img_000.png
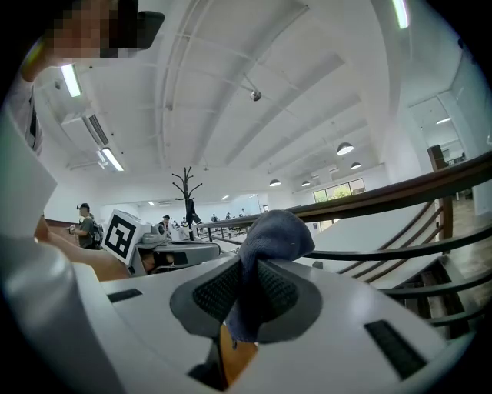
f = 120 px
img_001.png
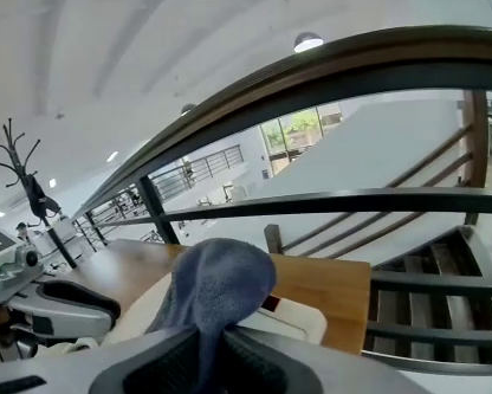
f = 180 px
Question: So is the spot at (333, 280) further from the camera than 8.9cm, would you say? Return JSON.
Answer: {"value": true}

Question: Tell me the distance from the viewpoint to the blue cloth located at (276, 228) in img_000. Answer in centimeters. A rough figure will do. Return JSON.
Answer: {"value_cm": 11}

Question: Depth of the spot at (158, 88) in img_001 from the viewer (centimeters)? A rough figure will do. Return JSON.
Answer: {"value_cm": 469}

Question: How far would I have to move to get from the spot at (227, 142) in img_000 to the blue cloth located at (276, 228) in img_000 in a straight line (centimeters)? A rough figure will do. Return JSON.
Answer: {"value_cm": 496}

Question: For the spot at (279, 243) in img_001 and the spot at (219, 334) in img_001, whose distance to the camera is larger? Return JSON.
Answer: {"value": "spot at (279, 243) in img_001"}

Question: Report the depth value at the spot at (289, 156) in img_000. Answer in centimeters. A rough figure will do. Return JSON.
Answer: {"value_cm": 585}

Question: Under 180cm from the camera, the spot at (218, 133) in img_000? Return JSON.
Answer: {"value": false}

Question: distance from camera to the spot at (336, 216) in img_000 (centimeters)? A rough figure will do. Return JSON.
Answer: {"value_cm": 39}

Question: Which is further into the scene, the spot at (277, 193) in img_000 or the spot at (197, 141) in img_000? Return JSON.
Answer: {"value": "spot at (277, 193) in img_000"}

